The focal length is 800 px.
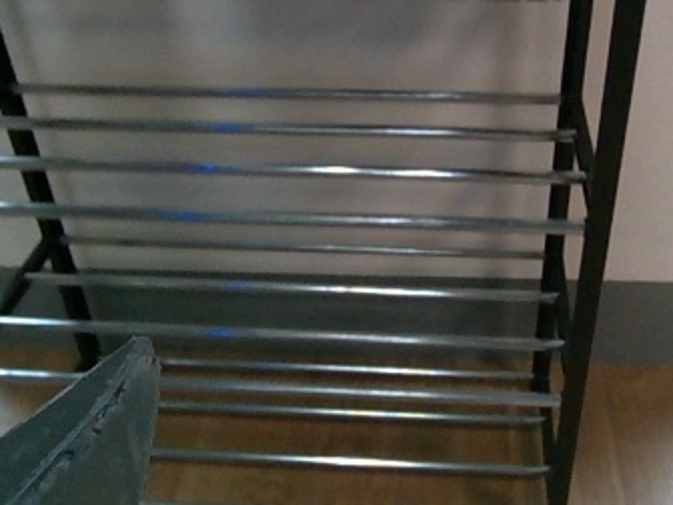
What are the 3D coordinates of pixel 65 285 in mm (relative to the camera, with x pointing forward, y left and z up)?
(816, 262, -31)

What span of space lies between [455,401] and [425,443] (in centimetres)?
5.1

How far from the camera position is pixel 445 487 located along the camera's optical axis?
0.757 m

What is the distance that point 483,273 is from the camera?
82.5 centimetres

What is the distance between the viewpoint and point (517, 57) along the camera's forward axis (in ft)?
2.059

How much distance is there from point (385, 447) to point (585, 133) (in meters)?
0.386

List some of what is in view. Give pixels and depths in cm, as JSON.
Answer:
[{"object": "rack", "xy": [605, 101], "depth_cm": 40.6}]

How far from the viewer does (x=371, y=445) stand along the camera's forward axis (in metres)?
0.800

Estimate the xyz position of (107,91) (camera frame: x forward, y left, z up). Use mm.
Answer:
(691, 193, 138)

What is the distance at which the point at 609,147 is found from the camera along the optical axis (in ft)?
1.410

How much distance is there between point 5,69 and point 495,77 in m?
0.403

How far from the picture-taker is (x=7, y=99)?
0.688 meters

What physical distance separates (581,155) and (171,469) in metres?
0.493

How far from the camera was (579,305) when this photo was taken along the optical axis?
0.543 meters

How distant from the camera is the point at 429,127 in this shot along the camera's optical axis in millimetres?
683
